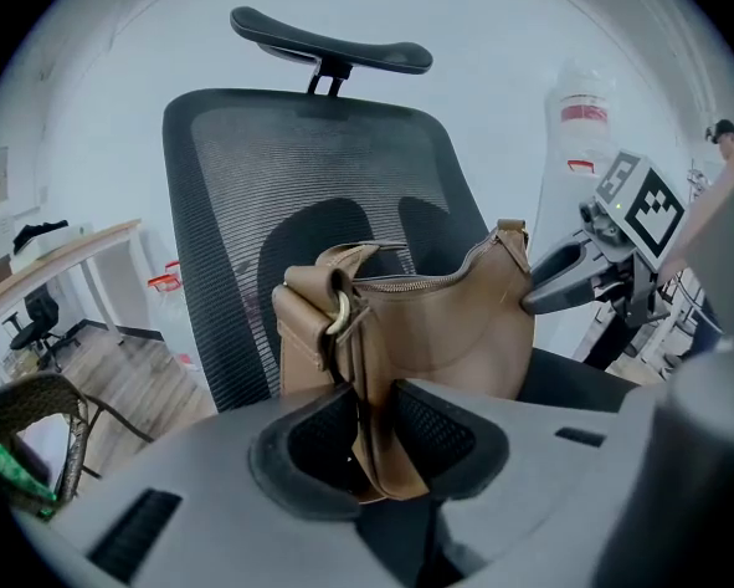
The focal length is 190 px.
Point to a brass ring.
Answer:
(337, 313)

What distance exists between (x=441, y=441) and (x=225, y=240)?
0.21 meters

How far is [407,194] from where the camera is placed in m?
0.25

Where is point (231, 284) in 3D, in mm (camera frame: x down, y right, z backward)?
(-8, -111, -135)

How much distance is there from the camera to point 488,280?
161 millimetres

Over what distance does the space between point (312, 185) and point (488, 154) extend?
0.67 meters

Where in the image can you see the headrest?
(330,46)

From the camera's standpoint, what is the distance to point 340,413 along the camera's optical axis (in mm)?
89

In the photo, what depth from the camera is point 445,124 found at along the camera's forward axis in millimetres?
447

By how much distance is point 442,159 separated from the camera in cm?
32.0

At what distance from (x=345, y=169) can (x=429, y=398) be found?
0.26 m

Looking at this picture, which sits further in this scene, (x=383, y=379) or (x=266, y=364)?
(x=266, y=364)

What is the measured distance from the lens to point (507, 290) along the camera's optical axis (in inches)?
6.54

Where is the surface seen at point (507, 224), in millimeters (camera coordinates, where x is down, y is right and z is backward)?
(-78, 157, -172)

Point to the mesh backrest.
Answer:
(282, 162)

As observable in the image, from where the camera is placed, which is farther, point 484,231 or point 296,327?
point 484,231

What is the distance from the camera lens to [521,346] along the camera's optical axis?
0.548ft

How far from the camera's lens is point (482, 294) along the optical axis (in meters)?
0.16

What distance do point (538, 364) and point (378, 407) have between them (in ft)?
1.05

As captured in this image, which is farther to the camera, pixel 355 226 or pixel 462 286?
pixel 355 226
